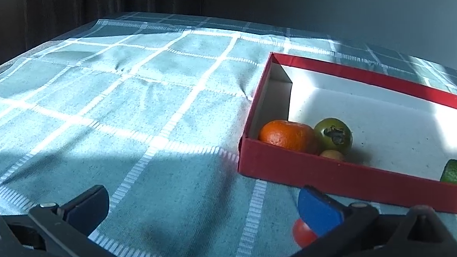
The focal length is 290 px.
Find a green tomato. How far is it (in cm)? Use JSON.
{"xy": [333, 135], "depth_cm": 20.3}
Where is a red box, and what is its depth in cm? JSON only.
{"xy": [262, 161], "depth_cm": 19.6}
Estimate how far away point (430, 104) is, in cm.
29.6
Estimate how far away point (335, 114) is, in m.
0.28
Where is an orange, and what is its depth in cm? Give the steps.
Position in the image: (294, 136)
Edge pixels: (261, 129), (315, 140)
Size in the image = sqrt((315 - 261)^2 + (140 - 129)^2) = 55 px
Actual size ≈ 4.0 cm
Distance = focal length * actual size / size in the image = 290 * 4.0 / 55 = 21.1 cm
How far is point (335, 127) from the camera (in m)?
0.21
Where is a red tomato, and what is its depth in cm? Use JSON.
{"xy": [303, 234], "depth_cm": 14.8}
